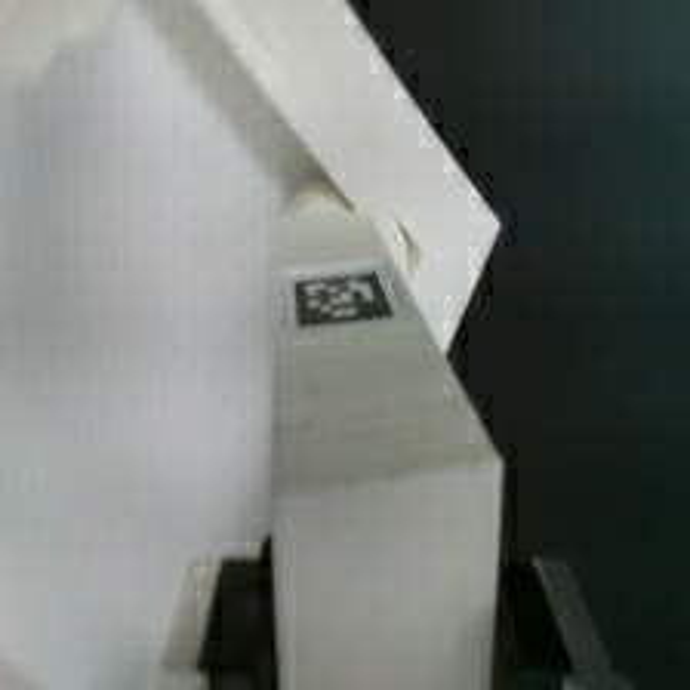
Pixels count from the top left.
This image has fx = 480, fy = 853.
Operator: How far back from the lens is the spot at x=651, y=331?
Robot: ~0.220 meters
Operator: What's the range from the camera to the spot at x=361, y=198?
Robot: ~0.168 meters
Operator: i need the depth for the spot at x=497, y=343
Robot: ~0.212 meters
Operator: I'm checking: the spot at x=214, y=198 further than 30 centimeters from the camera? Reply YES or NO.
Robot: NO
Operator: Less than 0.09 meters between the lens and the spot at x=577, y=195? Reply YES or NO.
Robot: NO
